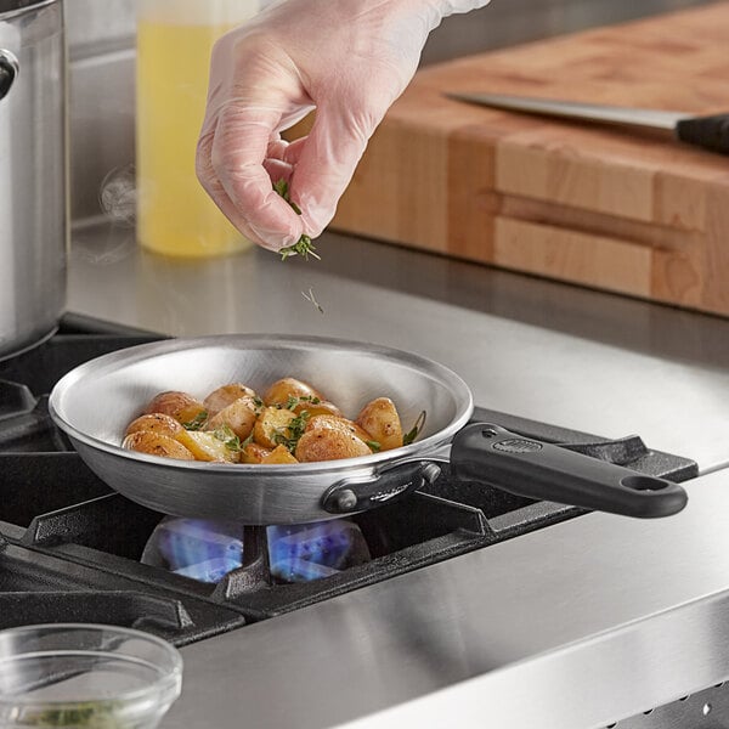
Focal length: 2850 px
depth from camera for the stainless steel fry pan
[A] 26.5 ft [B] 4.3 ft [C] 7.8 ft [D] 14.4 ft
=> [B] 4.3 ft
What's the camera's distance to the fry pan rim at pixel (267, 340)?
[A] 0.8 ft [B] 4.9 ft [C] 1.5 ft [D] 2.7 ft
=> [B] 4.9 ft
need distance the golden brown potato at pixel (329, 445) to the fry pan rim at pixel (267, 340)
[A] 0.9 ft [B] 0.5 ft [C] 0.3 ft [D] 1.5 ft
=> [B] 0.5 ft
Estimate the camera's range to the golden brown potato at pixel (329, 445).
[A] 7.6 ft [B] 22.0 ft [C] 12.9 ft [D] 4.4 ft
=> [D] 4.4 ft
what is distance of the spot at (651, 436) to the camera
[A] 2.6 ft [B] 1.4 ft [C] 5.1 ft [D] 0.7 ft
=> [C] 5.1 ft
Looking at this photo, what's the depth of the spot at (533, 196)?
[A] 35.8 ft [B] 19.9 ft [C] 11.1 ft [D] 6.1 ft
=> [D] 6.1 ft
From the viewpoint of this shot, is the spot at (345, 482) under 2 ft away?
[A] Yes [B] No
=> [B] No
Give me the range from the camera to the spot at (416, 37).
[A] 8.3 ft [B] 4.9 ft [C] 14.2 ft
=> [B] 4.9 ft
